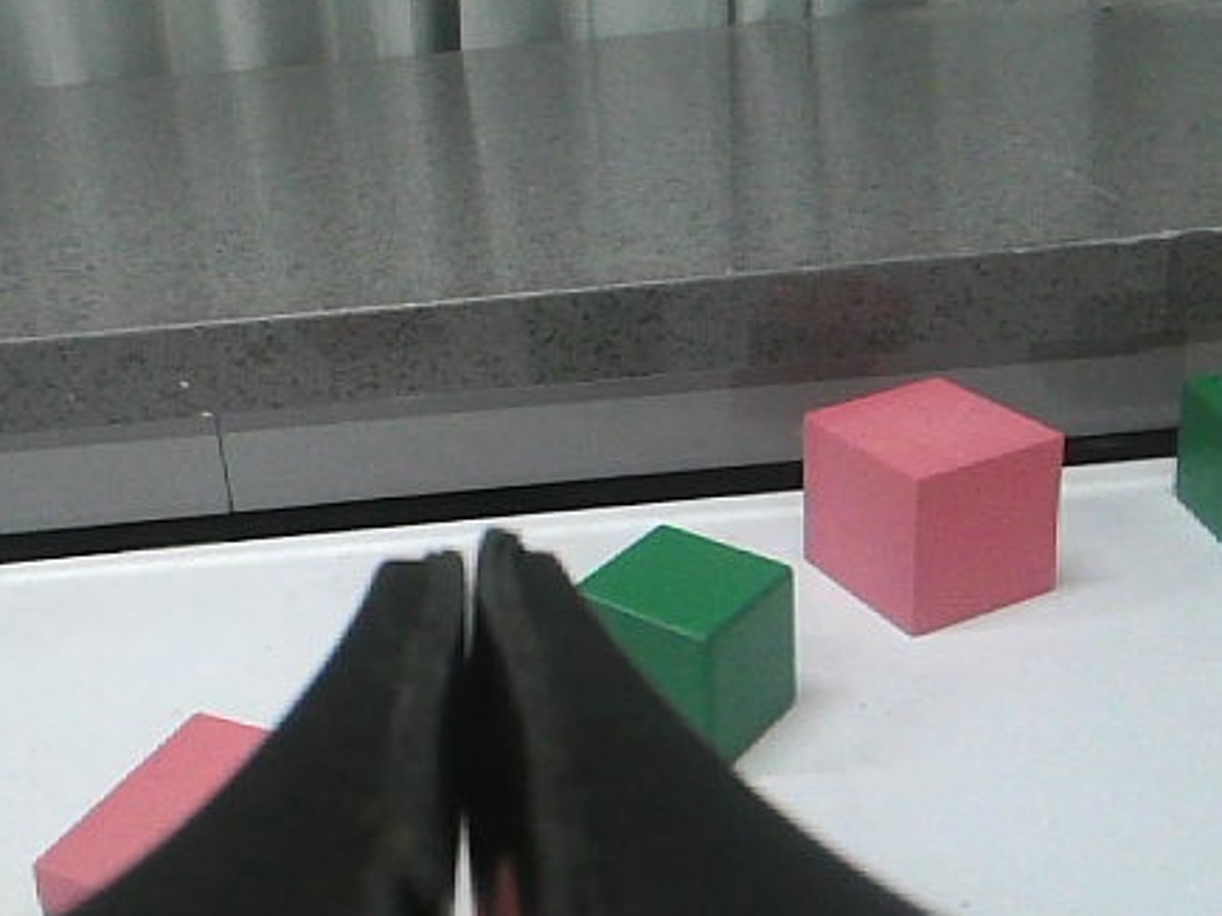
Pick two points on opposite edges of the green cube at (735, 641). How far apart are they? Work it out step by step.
Physical size ~ 6.6 cm
Edge pixels: (641, 538), (790, 702)
Apparent size = sqrt((790 - 641)**2 + (702 - 538)**2) = 222 px
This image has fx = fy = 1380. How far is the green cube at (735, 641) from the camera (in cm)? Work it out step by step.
Distance = focal length * physical size / apparent size = 1380 * 6.6 / 222 = 41.0 cm
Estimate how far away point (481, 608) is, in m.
0.103
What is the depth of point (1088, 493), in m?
0.540
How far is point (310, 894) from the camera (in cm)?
6.5
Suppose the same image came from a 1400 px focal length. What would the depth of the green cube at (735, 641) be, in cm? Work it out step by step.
Distance = focal length * physical size / apparent size = 1400 * 6.6 / 222 = 41.6 cm
